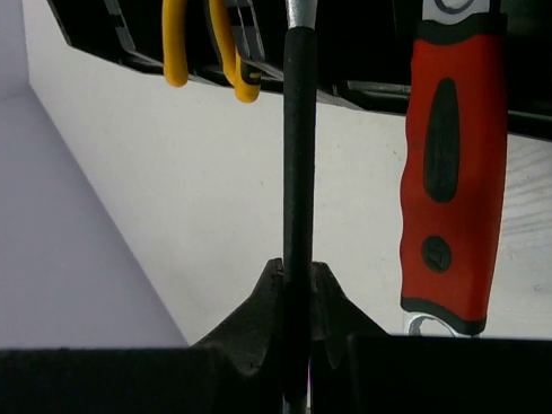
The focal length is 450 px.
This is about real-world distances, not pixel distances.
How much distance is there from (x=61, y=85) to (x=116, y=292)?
437 mm

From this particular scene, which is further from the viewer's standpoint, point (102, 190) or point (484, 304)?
point (102, 190)

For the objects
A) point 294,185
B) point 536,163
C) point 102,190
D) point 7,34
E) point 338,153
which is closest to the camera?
point 294,185

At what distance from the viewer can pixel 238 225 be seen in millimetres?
448

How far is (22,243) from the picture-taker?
89.6 centimetres

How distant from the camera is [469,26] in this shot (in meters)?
0.127

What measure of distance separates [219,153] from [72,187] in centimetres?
66.4

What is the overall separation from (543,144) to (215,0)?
6.49 inches

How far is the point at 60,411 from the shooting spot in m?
0.033

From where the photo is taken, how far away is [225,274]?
0.547m

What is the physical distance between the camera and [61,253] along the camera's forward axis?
0.921m

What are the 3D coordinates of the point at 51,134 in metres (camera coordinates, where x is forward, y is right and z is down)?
(0.956, -0.473, -0.153)

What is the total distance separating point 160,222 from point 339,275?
0.377 m

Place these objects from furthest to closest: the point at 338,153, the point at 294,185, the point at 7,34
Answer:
the point at 7,34
the point at 338,153
the point at 294,185

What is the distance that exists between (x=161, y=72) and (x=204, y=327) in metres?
0.499

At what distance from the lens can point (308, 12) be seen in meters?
0.103

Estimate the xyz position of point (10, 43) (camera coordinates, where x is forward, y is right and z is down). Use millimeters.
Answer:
(774, -453, -280)

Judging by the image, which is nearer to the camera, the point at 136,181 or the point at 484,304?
the point at 484,304

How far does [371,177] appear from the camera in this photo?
10.44 inches

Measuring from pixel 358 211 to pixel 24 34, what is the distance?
0.736 metres

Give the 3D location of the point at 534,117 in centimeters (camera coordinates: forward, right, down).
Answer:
(13.3, 8.1, -2.8)

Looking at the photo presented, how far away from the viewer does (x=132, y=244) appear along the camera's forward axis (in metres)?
0.871
